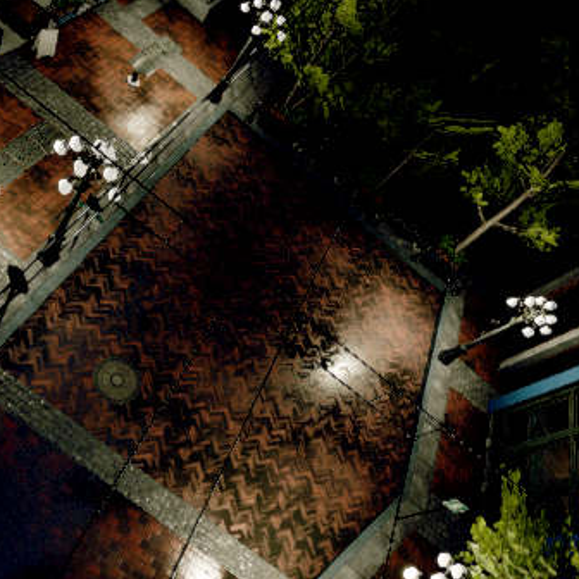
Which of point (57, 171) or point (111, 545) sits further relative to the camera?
point (57, 171)

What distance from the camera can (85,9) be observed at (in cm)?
1635

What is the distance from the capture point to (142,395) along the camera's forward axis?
449 inches

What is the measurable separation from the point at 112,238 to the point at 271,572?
325 inches

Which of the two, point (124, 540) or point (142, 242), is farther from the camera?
point (142, 242)

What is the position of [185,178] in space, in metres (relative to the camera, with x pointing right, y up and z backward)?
(-3.03, 3.14, -15.47)

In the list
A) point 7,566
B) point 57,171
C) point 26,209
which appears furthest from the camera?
point 57,171

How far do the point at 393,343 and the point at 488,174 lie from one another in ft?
20.3

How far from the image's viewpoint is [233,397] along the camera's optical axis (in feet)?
42.0

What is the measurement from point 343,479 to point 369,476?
2.85 ft

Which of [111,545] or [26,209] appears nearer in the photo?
[111,545]

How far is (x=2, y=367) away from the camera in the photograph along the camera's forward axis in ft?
32.6

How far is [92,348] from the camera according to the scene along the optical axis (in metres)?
11.2

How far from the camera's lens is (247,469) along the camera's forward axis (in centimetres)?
1207

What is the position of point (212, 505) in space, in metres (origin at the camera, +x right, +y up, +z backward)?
(-1.62, -4.48, -11.16)

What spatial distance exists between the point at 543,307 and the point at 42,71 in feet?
48.5

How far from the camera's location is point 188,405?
11966 millimetres

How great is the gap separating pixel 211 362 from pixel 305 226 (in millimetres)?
6387

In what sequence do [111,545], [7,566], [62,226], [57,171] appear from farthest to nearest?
[57,171] > [62,226] > [111,545] > [7,566]

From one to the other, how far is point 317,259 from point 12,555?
11438 millimetres

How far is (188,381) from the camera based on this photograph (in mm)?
12271

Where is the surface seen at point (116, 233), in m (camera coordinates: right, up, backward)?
(-4.29, 1.37, -13.10)

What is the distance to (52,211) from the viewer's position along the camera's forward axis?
40.0ft
